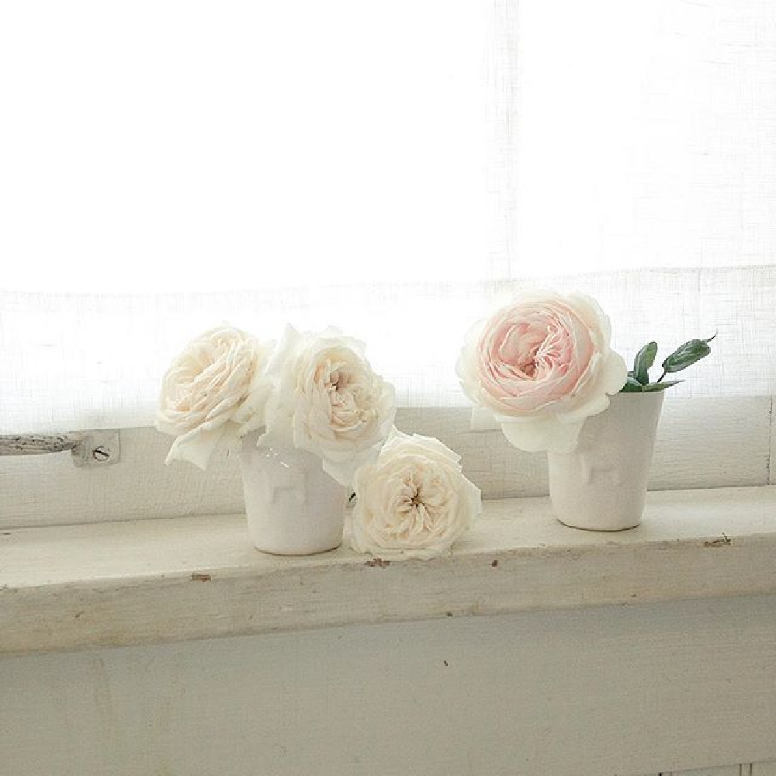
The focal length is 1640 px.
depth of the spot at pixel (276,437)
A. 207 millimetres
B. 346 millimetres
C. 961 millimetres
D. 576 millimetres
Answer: C
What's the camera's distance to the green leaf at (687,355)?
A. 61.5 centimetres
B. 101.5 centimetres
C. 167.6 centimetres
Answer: B
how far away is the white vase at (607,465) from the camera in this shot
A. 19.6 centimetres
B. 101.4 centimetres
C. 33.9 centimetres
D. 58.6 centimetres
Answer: B
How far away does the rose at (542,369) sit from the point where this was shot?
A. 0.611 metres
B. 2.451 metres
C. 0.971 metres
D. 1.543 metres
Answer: C
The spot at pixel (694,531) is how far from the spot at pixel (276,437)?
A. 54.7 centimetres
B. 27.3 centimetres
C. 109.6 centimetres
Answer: B
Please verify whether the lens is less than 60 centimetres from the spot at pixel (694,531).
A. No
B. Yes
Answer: A
